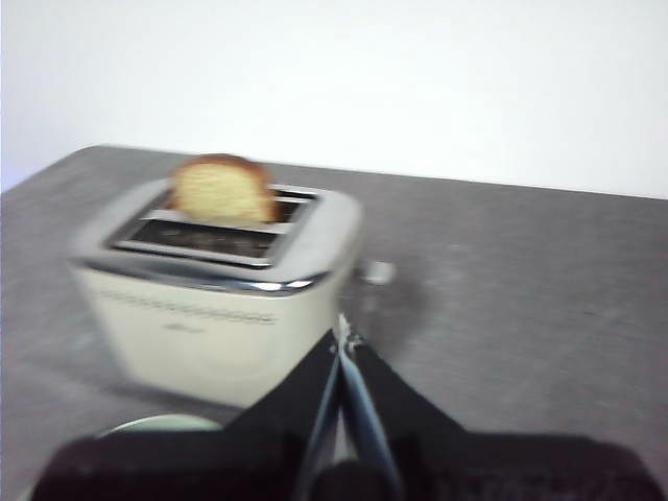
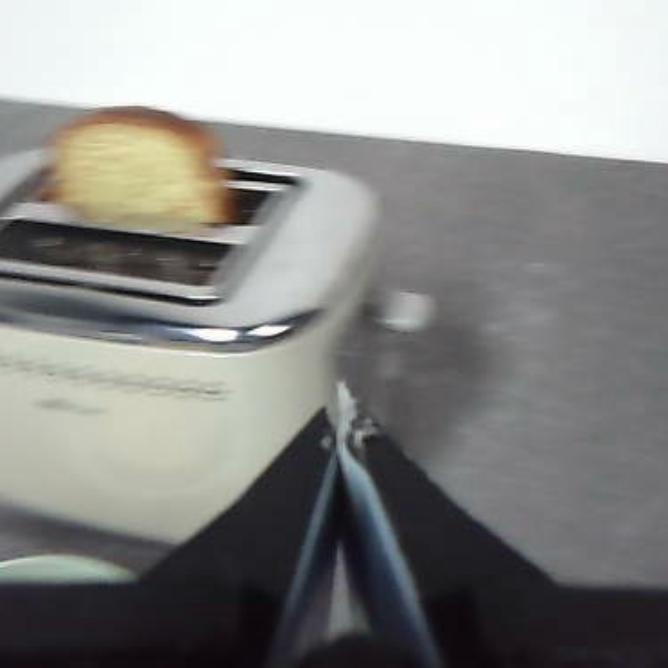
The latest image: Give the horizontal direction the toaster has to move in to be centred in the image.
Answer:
right
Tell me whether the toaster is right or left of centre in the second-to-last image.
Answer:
left
